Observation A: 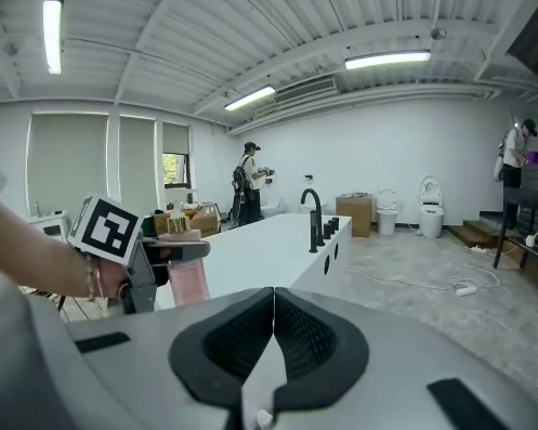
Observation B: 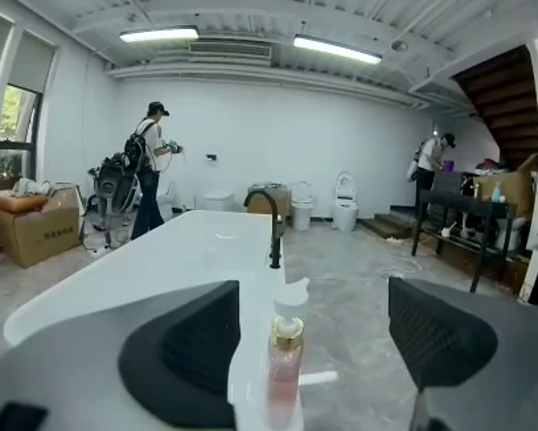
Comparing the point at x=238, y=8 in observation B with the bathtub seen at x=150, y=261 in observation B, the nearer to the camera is the bathtub seen at x=150, y=261 in observation B.
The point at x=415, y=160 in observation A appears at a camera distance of 2.21 m.
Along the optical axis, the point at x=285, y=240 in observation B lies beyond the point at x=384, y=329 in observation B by 1.59 m.
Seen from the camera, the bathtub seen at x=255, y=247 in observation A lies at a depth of 0.84 m.
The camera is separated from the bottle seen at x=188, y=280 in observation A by 0.23 m.
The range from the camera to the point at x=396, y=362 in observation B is 0.85 m.
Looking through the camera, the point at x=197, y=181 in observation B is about 3.47 m away.
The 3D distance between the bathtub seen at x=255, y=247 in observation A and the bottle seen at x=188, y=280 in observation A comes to 0.62 m.
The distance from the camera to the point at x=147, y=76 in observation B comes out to 2.98 m.
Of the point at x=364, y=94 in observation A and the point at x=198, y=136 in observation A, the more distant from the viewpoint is the point at x=198, y=136 in observation A.
